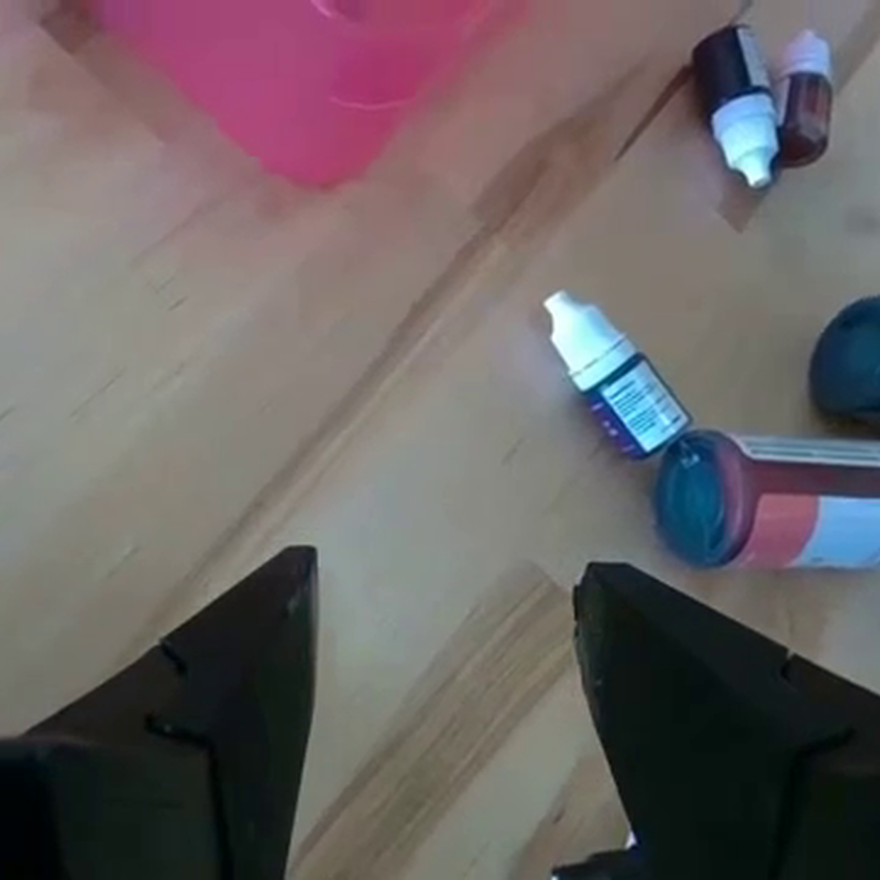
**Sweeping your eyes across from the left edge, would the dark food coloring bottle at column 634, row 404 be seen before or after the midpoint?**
after

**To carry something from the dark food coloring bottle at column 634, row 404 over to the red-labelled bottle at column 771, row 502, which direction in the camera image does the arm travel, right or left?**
right

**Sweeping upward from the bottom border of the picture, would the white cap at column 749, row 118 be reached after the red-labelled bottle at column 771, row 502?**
yes

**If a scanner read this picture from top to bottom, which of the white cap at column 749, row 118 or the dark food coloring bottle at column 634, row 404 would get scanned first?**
the white cap

